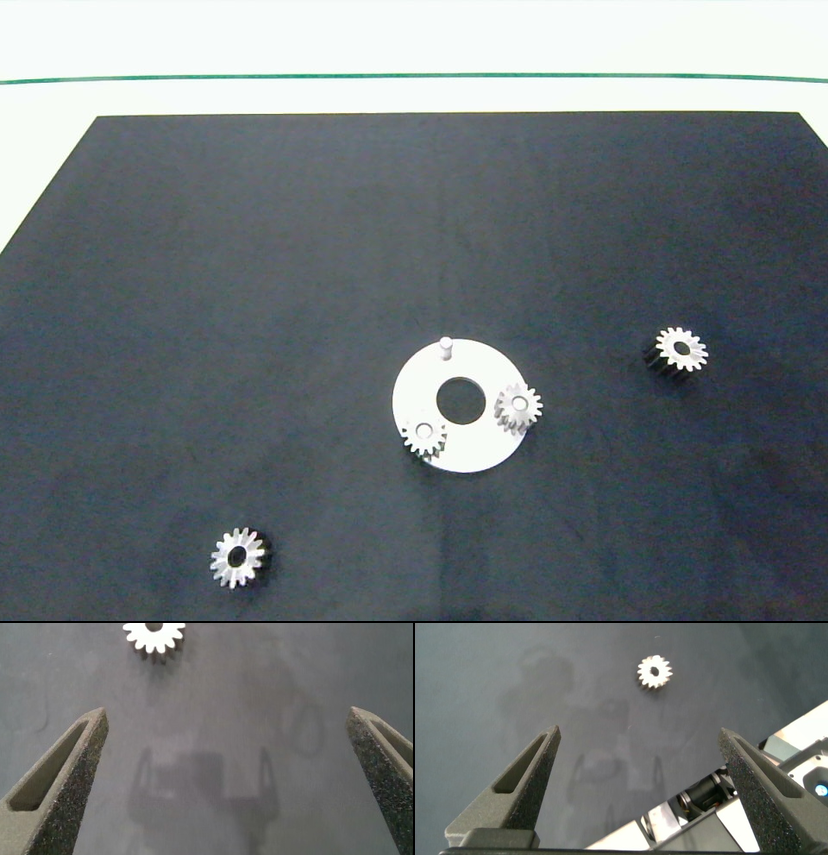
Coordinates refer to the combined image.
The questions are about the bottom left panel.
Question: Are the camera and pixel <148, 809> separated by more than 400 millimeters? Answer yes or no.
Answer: no

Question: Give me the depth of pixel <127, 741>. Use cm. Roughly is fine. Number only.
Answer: 28

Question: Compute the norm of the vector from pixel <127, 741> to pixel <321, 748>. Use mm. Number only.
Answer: 179

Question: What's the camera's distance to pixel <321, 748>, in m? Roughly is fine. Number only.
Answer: 0.29

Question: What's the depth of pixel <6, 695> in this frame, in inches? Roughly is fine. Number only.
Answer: 11

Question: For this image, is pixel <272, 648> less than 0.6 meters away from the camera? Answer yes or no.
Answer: yes

